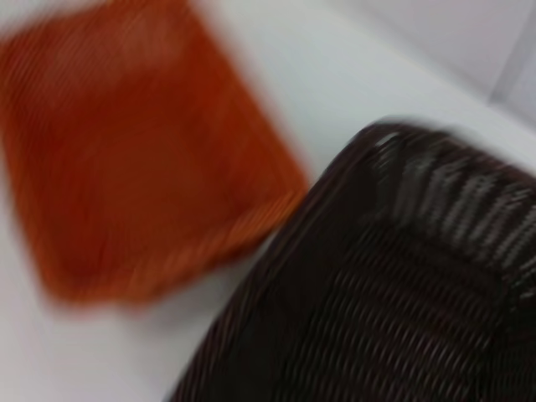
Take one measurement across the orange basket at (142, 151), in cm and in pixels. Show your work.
Actual size: about 19.4 cm
Edge pixels: (12, 192), (253, 98)
Size in pixels = sqrt((253 - 12)^2 + (192 - 98)^2) = 259 px
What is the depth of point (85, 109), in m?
0.516
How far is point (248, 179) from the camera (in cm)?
43.6
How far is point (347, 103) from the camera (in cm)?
53.7
